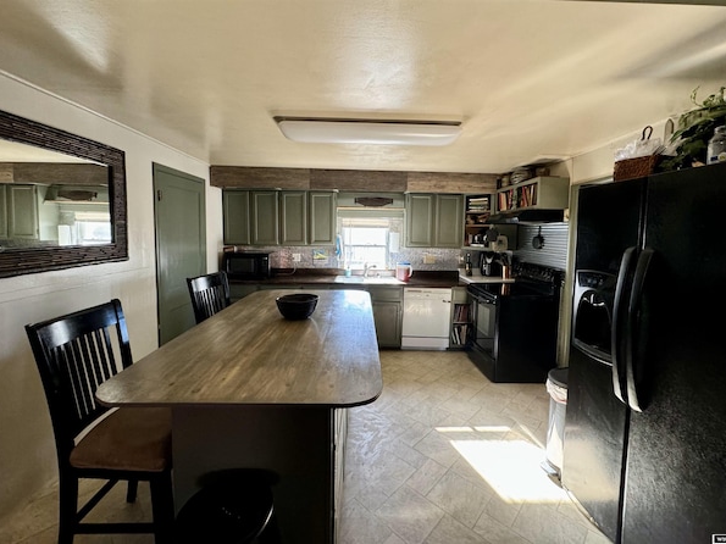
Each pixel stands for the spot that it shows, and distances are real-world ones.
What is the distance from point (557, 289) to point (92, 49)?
146 inches

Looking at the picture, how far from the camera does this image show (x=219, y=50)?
4.61 feet

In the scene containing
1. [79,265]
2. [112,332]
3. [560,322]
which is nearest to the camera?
[79,265]

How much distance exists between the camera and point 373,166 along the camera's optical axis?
3.89m

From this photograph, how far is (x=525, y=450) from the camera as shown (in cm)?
228

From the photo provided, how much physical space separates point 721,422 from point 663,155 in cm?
107

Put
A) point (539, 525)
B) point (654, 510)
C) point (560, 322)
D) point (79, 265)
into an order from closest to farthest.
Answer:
1. point (654, 510)
2. point (539, 525)
3. point (79, 265)
4. point (560, 322)

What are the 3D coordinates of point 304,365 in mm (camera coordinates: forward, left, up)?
(1299, 224, -359)

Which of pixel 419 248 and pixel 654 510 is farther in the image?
pixel 419 248

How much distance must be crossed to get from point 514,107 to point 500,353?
2250 mm

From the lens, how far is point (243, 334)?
1.69 meters

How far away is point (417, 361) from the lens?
12.6 feet

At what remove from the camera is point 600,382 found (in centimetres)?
160

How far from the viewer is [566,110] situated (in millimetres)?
2021

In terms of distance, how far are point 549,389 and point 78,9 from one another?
2864mm

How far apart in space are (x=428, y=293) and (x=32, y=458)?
3501mm

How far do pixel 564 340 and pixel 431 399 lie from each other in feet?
4.71

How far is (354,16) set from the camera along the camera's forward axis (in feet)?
3.82

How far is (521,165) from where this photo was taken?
3.64 metres

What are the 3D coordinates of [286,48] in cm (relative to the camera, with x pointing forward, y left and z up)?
(138, 31, 91)

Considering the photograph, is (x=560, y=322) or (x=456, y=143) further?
(x=560, y=322)

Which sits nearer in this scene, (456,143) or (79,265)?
(79,265)

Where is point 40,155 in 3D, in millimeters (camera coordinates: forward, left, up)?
(1848, 1755, 635)
